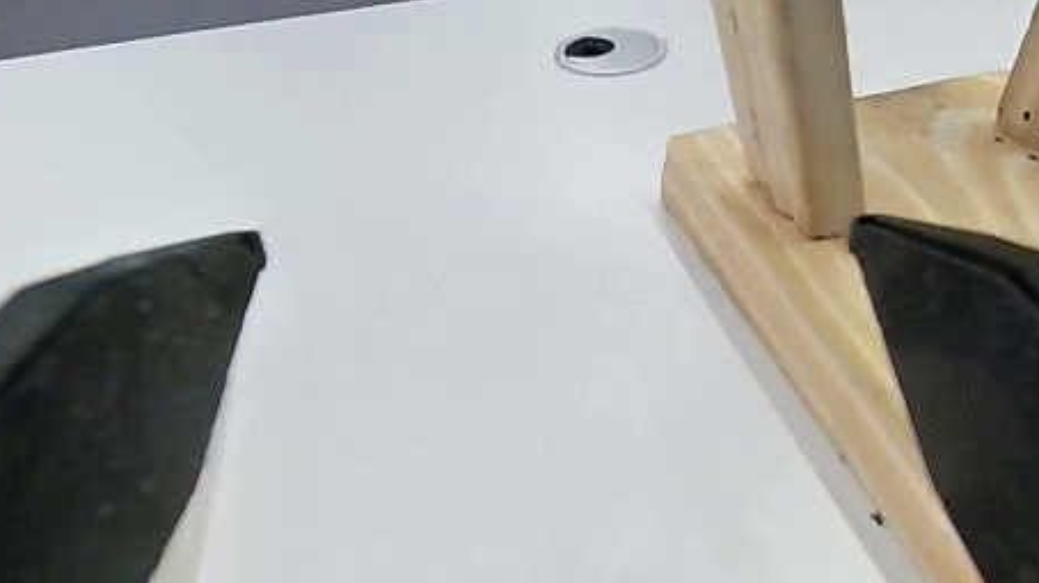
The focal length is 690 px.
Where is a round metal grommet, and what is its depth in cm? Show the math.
Location: (612, 53)
Edge pixels: (557, 52), (667, 52)
Apparent span = 667 − 557 = 110 px
Actual span ≈ 6.1 cm
Depth = focal length × actual span / apparent span = 690 × 6.1 / 110 = 38.3 cm
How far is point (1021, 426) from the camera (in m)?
0.064
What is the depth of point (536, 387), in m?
0.205
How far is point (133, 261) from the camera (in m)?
0.073
